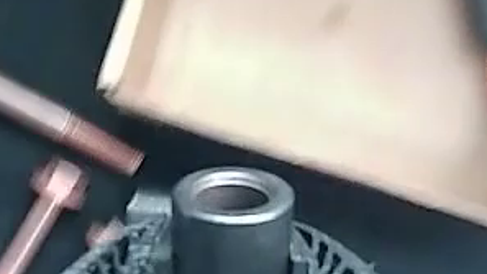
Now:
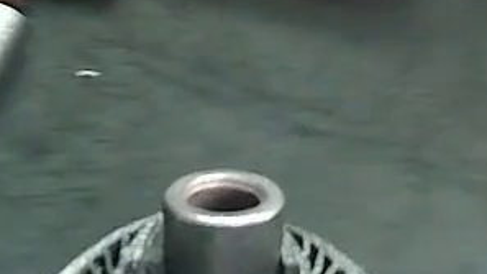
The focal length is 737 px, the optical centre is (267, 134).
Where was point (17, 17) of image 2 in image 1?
out of view
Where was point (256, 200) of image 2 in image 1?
on the gripper
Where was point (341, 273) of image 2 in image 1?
on the gripper
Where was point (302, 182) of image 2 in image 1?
out of view
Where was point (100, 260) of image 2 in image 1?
on the gripper
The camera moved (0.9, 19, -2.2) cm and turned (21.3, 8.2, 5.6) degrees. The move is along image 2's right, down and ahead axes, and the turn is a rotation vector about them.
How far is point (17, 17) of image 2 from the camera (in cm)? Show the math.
Same point in image 1: out of view, so can't triangulate
Depth by eye: about 23.9 cm
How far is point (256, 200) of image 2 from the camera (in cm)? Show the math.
Same point in image 1: it moves with the camera, so can't triangulate
Depth by eye: about 12.2 cm
